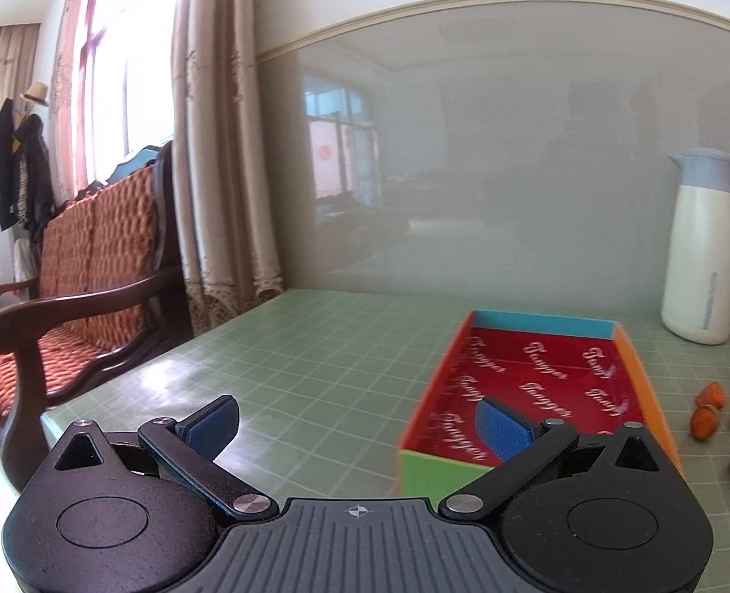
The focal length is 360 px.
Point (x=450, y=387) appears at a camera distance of 0.302 metres.
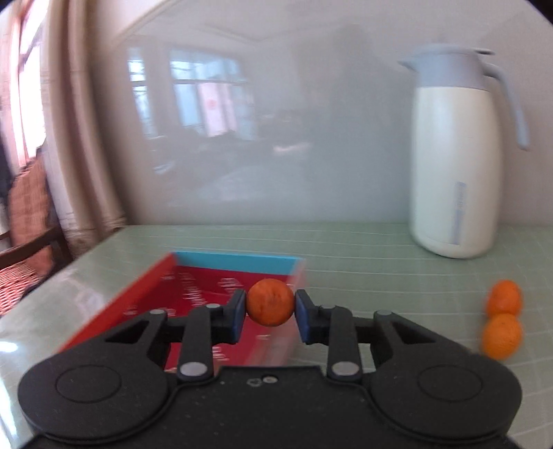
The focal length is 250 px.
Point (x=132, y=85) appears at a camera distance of 0.500 metres.
